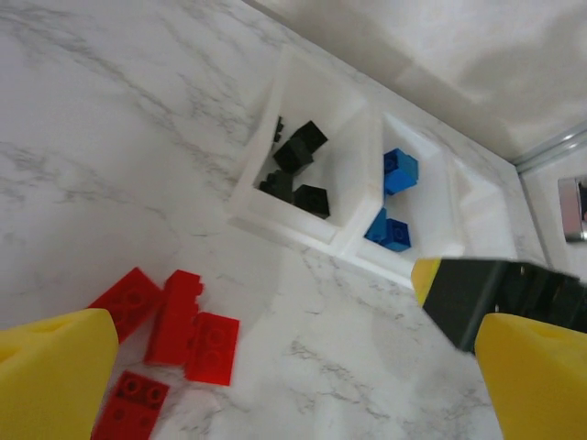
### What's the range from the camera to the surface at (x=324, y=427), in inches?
12.0 inches

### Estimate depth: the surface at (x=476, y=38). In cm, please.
55.2 centimeters

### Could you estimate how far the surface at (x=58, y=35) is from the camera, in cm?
31.7 centimeters

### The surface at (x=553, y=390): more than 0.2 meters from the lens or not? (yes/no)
No

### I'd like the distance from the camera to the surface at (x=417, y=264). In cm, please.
25.1 centimeters

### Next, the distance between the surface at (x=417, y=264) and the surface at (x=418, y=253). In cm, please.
17.4 centimeters

